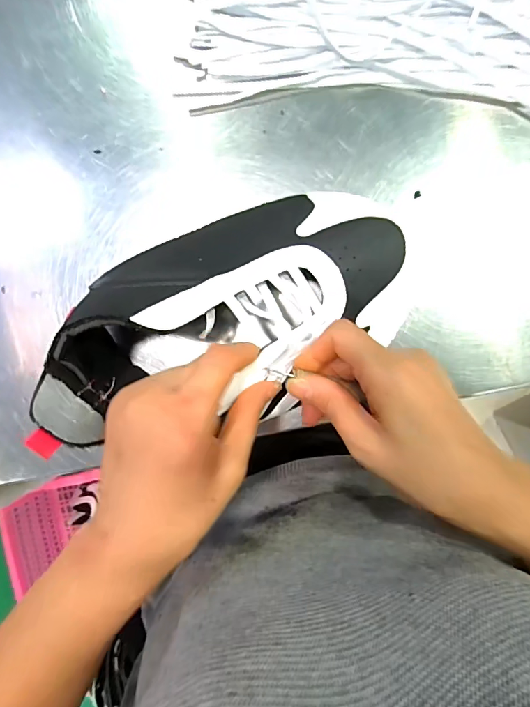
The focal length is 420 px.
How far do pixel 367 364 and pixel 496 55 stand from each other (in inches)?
9.75

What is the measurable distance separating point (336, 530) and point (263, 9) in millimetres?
357

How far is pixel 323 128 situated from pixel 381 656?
0.313 metres

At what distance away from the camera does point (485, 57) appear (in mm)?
288

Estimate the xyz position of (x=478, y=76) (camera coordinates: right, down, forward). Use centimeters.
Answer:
(14.9, -19.3, 29.0)

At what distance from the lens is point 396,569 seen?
0.202m

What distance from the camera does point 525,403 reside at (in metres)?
0.975

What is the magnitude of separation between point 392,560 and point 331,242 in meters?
0.187

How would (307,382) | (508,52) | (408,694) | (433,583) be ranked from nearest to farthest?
1. (408,694)
2. (433,583)
3. (307,382)
4. (508,52)

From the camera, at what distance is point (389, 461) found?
207mm

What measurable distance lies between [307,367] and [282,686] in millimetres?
149

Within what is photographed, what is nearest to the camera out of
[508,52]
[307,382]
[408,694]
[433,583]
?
[408,694]

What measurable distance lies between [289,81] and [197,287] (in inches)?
6.77

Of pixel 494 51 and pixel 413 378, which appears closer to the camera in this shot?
pixel 413 378

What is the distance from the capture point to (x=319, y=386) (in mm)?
236

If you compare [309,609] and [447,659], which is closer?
[447,659]

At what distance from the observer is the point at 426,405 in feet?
0.663

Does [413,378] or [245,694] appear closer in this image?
[245,694]

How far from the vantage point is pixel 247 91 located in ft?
0.989

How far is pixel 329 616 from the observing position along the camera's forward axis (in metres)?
0.182

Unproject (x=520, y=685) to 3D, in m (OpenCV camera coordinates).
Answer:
(0.086, 0.112, 0.140)

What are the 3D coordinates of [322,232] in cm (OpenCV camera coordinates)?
(3.8, -8.0, 27.5)

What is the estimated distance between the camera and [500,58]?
287mm
